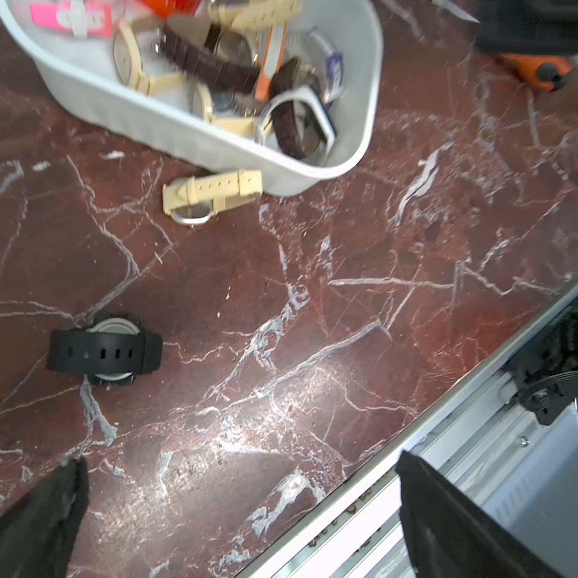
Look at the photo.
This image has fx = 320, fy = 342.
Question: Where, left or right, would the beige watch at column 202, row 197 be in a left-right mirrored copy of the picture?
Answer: right

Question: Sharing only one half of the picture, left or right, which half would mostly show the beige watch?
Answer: left

